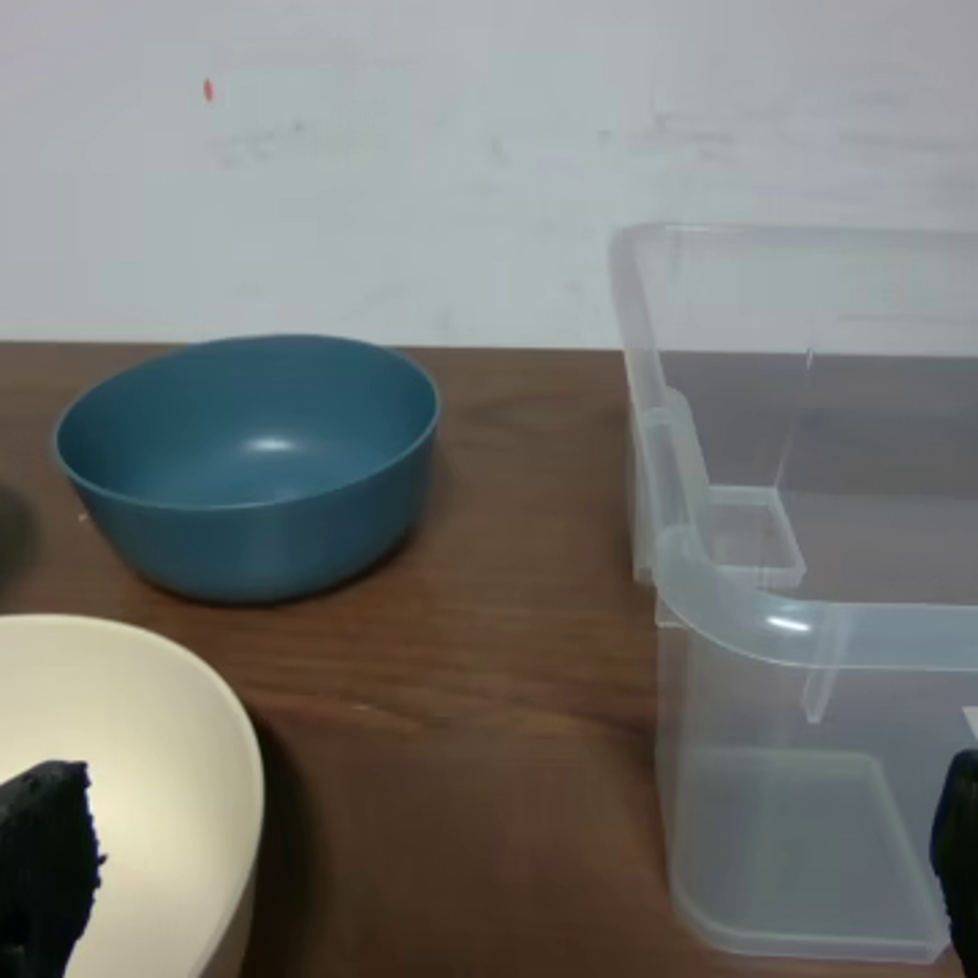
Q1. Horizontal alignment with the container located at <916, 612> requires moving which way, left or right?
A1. Right

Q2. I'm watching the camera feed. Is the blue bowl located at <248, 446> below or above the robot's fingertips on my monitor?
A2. Above

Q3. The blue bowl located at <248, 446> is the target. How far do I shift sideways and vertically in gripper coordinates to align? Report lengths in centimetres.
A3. Left by 13.3 cm, then down by 11.3 cm

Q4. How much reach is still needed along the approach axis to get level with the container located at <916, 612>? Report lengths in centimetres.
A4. 7.3 cm

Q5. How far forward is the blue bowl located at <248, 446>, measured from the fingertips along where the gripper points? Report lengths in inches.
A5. 14.2 in

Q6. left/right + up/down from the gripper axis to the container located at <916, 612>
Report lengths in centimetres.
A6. Right by 8.2 cm, then down by 2.4 cm

